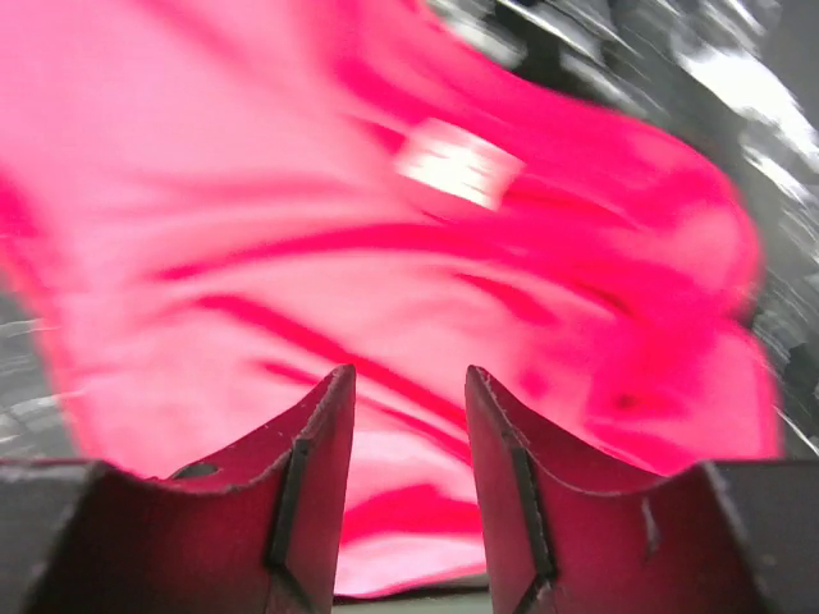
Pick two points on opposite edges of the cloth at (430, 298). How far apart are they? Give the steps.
Actual span ~ 40.6 cm
Opposite edges: (26, 298), (751, 298)
Apparent span = 751 - 26 = 725 px
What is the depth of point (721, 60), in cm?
18.8
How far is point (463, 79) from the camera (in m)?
0.208
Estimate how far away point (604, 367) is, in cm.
25.5
